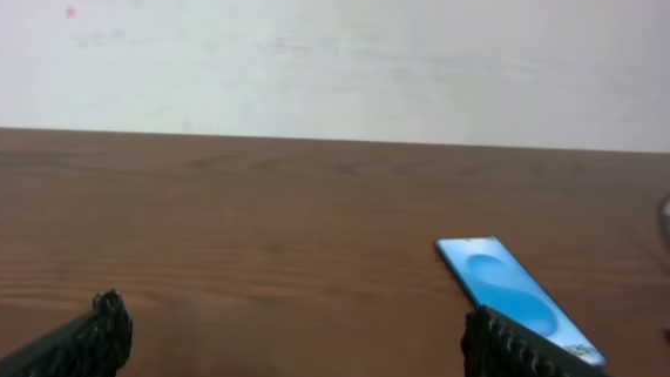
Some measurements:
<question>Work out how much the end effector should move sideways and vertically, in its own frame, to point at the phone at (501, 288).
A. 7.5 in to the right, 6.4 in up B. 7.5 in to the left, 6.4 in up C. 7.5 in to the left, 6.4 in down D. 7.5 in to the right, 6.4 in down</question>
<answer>D</answer>
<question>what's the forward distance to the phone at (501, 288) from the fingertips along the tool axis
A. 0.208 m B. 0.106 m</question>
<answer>A</answer>
